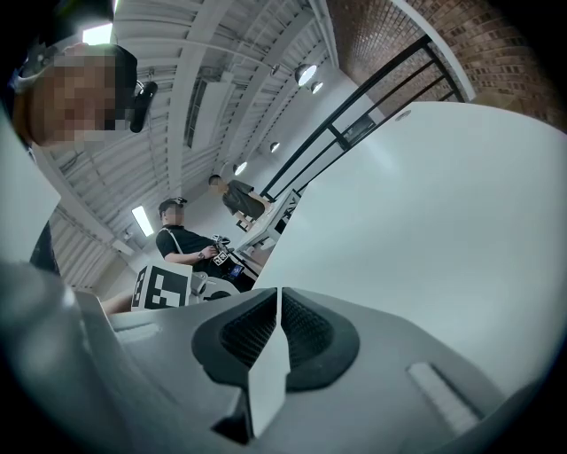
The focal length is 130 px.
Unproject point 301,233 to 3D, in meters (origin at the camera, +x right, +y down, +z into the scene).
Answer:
(0.050, 0.027, 0.340)

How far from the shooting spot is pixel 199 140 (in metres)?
2.09

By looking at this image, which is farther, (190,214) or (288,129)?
(288,129)

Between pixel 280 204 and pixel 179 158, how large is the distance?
2341mm

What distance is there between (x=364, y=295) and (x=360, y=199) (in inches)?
7.03

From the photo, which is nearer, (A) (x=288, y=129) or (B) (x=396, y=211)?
(B) (x=396, y=211)

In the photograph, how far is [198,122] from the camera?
1702 mm

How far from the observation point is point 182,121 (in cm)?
141.0

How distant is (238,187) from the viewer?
151.9 cm

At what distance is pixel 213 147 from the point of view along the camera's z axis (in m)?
3.18

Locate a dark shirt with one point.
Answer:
(182, 238)

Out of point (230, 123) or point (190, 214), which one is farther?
point (190, 214)

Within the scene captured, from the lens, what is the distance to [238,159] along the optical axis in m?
5.15

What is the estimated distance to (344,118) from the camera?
3.68 metres

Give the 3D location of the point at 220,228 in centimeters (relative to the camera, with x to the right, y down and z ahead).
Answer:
(-189.7, 15.8, 385.9)

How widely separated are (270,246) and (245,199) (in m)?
1.72

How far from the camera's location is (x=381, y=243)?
0.13 meters

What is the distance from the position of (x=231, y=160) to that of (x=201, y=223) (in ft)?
8.85
